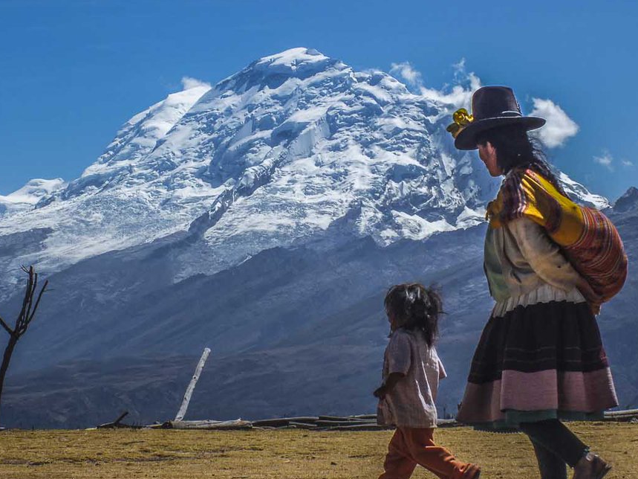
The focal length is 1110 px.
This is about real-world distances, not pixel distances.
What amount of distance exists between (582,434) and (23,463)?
9.47 metres

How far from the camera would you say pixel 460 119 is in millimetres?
11466

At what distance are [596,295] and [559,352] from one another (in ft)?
2.39

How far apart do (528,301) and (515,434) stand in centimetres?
1094

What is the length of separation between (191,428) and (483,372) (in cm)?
1579

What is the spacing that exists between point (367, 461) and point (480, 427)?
19.6 feet

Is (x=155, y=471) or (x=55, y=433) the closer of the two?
(x=155, y=471)

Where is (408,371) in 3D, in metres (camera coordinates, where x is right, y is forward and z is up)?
(0.93, 11.62, -1.38)

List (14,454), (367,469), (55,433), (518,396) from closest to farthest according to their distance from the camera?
(518,396) → (367,469) → (14,454) → (55,433)

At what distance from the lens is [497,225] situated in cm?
1052

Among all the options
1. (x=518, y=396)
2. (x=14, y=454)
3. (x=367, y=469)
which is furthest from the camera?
(x=14, y=454)

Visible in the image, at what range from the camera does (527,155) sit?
11.0 metres

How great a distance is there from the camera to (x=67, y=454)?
18259 mm

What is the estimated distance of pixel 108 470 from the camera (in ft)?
50.9

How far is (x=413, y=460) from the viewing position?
455 inches

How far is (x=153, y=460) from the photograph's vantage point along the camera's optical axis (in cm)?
1769

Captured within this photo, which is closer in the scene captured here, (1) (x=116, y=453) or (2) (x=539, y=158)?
(2) (x=539, y=158)

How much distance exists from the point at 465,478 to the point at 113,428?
16.2m

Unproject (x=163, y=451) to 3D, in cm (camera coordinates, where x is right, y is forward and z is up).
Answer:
(-262, 1900, -356)

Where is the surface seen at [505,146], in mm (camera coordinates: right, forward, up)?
(1873, 11067, 936)

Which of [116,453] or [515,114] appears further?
[116,453]

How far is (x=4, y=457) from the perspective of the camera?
17812 millimetres

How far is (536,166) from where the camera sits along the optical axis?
10951mm
